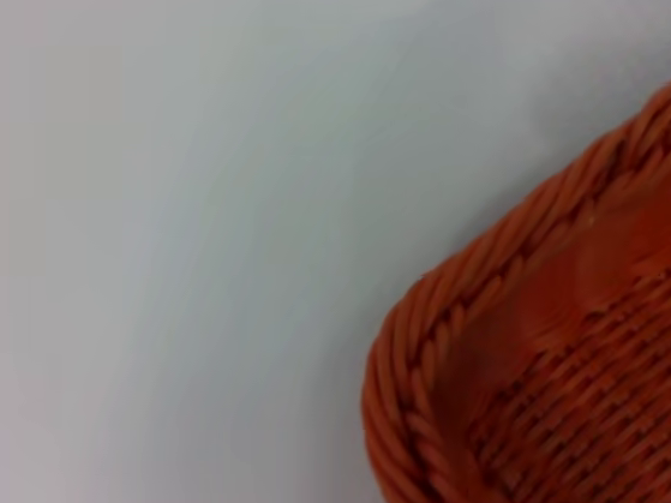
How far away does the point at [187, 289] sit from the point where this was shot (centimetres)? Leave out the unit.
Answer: 22.8
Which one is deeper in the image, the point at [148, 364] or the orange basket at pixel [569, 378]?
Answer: orange basket at pixel [569, 378]
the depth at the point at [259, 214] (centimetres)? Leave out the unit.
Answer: 24.4
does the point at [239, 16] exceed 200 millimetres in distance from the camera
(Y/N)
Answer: Y
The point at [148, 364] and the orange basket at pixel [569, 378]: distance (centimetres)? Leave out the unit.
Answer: 14.0
